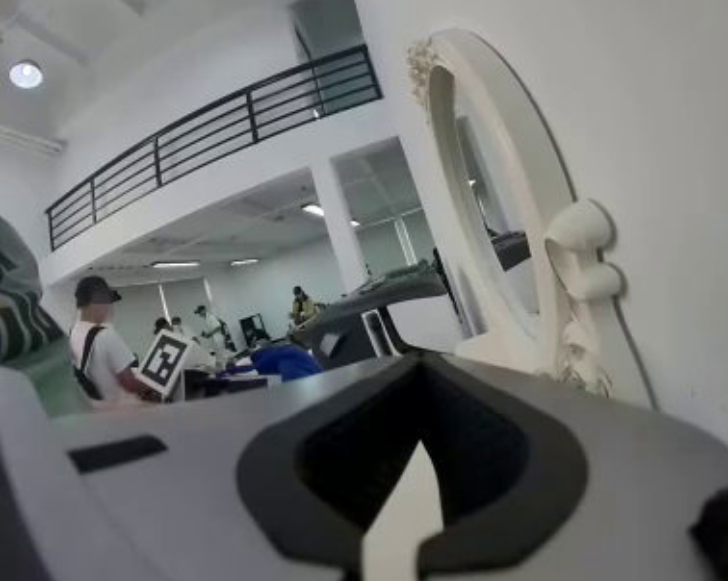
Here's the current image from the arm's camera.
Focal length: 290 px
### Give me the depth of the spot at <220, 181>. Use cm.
about 299.2 cm

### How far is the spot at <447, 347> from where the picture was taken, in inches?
about 47.3 in

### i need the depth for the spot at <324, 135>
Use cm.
about 271.1 cm

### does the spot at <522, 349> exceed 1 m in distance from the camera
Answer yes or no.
no

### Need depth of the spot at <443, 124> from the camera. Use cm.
about 60.6 cm

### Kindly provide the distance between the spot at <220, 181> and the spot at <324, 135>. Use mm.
about 1284 mm

